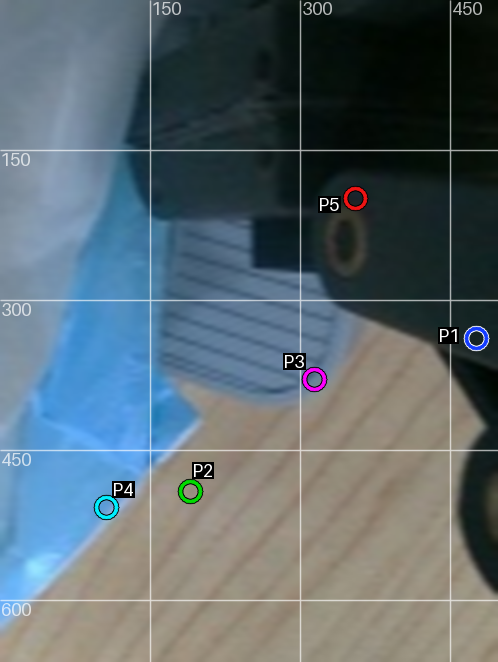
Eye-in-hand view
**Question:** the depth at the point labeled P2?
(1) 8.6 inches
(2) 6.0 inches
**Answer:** (2) 6.0 inches

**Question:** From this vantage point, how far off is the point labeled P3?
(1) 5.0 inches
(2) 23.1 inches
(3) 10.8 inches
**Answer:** (1) 5.0 inches

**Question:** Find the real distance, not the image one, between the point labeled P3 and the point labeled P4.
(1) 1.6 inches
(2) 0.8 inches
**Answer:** (1) 1.6 inches

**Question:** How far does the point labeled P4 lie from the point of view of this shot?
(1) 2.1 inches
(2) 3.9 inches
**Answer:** (2) 3.9 inches

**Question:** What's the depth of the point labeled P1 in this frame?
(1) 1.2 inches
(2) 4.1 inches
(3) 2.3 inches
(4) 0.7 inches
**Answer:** (3) 2.3 inches

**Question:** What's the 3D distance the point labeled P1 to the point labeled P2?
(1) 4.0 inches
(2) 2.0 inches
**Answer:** (1) 4.0 inches

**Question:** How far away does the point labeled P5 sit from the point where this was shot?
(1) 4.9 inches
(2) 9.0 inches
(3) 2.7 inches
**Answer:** (3) 2.7 inches

